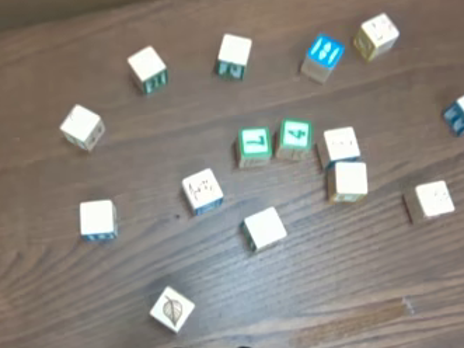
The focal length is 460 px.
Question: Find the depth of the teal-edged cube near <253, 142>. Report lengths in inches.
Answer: approx. 17.5 in

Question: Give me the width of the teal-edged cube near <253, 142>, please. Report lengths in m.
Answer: approx. 0.033 m

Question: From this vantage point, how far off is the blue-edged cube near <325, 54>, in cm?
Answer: approx. 47.0 cm

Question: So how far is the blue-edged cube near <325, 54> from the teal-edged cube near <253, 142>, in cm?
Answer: approx. 12.7 cm

